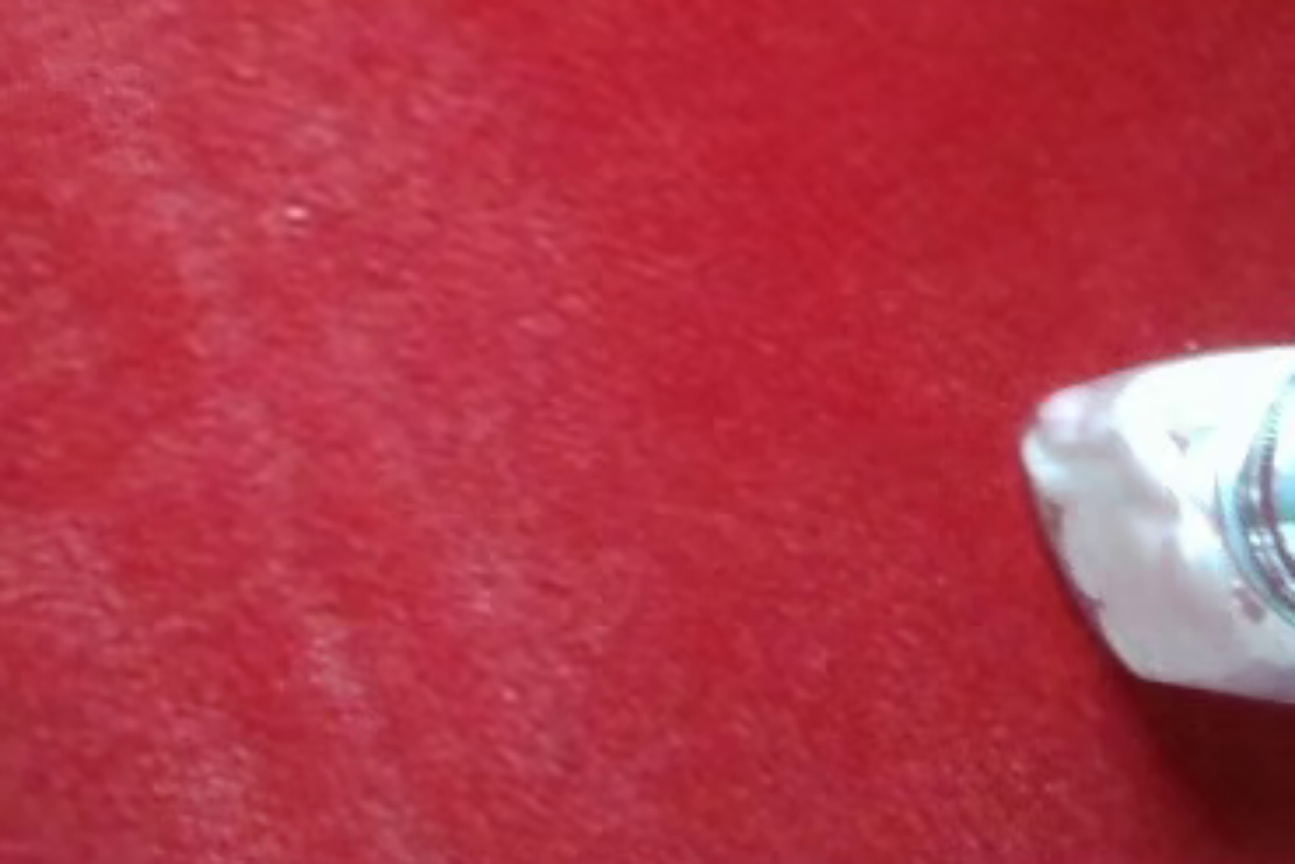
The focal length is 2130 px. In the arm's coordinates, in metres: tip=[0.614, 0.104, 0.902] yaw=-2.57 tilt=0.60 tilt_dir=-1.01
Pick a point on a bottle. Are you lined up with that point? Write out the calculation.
Bottle: at (1258, 515)
Going straight down, the gripper lands at: (573, 609)
Offset right in the image ~ 0.069 m
Offset up in the image ~ 0.011 m
Image right, in the arm's axes = (cos(yaw), sin(yaw)) = (cos(-2.57), sin(-2.57)) = (-0.841, -0.541)
Image up, in the arm's axes = (-sin(yaw), cos(yaw)) = (0.541, -0.841)
Move = offset right * image right + offset up * image up = 0.069 * (-0.841, -0.541) + 0.011 * (0.541, -0.841) = (-0.052, -0.047) m
Goal = tip + move = (0.614, 0.104) + (-0.052, -0.047) = (0.562, 0.057) m
Distance to move = sqrt((-0.052)**2 + (-0.047)**2) = 0.070 m
Lined up (within 0.02 m)? 0.070 >= 0.02, so no
